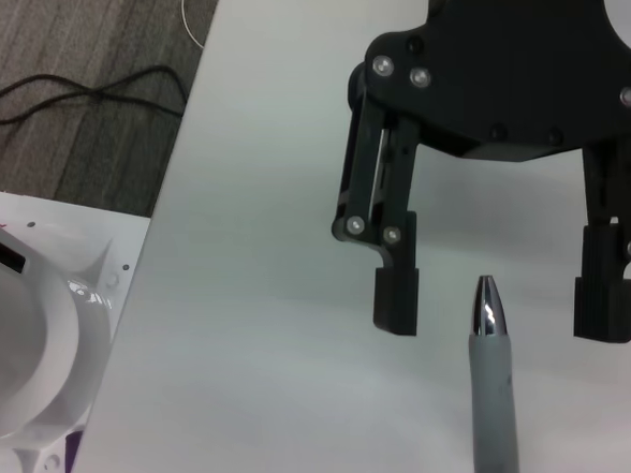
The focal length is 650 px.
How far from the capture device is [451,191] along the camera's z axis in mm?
274

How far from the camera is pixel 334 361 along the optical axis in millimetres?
254

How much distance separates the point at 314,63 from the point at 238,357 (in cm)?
13.7

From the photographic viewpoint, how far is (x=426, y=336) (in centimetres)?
25.4

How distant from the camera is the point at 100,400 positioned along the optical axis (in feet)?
0.839

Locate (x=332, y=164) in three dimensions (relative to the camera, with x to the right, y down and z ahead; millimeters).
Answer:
(7, -31, 282)

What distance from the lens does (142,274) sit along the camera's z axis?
27.2 centimetres

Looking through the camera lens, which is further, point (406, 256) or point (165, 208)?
point (165, 208)

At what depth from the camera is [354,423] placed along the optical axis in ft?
0.805

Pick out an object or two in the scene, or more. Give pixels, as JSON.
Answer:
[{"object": "pen", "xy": [493, 381]}]

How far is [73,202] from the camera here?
1.122 meters

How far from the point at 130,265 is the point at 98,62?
0.571m

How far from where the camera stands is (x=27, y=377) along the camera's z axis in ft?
2.163

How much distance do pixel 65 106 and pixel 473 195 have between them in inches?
42.14

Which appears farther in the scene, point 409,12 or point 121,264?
point 121,264

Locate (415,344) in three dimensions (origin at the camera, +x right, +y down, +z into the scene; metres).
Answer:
(0.039, 0.042, 0.253)

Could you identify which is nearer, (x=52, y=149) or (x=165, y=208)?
(x=165, y=208)

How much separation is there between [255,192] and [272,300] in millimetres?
49
